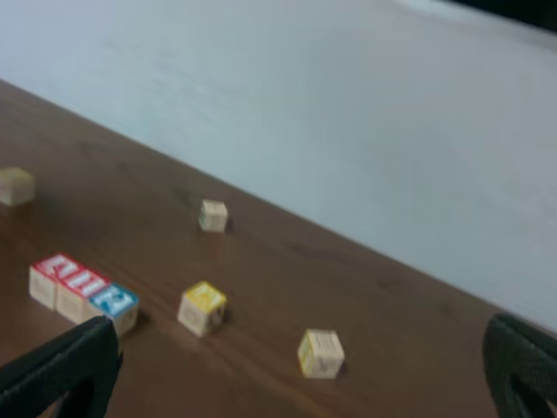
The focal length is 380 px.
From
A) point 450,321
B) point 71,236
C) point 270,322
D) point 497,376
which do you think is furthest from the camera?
point 450,321

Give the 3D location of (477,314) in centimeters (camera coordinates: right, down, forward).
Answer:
(29.2, 15.4, 53.7)

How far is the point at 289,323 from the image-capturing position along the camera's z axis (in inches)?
15.78

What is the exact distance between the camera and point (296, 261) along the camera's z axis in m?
0.514

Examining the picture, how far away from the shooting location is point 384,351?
0.405 meters

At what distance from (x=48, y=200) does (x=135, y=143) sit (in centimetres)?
26.6

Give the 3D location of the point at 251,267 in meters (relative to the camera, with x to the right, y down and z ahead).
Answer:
(-0.033, 0.073, 0.471)

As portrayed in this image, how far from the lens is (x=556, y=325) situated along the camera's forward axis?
0.559m

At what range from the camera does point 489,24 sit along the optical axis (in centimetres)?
48.4

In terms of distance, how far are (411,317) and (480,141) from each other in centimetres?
27.0

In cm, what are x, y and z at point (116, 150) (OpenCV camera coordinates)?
(-27.6, -10.0, 65.6)

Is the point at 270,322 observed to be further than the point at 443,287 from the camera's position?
No

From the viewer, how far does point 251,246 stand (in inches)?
20.16

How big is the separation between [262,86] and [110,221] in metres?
0.319

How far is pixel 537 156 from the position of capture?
19.89 inches

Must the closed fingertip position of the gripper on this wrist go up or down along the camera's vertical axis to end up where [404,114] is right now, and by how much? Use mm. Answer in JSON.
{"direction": "up", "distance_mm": 176}

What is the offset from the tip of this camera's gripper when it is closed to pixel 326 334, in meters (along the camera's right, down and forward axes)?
(0.042, 0.085, 0.262)

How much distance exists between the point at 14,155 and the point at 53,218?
0.569 ft

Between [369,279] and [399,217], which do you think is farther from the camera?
[399,217]

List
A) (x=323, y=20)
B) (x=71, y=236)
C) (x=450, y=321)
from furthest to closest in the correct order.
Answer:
(x=323, y=20) > (x=450, y=321) > (x=71, y=236)

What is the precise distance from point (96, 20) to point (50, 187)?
391 millimetres

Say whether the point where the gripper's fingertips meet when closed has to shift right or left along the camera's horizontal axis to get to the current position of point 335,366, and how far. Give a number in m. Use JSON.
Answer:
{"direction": "right", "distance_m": 0.049}

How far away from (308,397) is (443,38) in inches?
19.02

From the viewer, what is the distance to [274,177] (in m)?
0.657

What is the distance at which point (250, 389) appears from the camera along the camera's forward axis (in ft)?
1.036

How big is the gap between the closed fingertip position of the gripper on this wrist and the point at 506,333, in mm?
49

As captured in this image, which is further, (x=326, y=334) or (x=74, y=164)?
(x=74, y=164)
